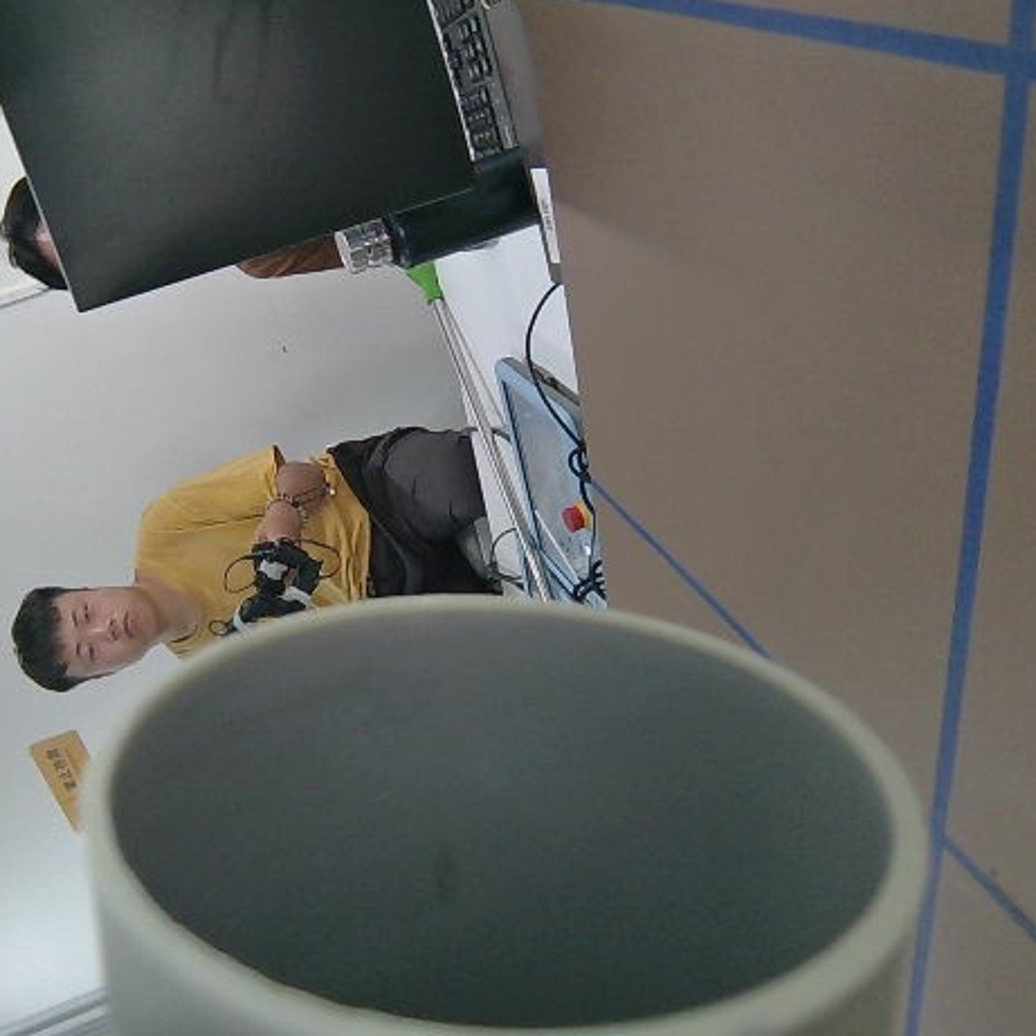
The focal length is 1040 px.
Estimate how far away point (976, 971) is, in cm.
57.3
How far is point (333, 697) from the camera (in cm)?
14.2
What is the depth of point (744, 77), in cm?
48.8
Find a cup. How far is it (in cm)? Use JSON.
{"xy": [403, 816], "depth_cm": 14.6}
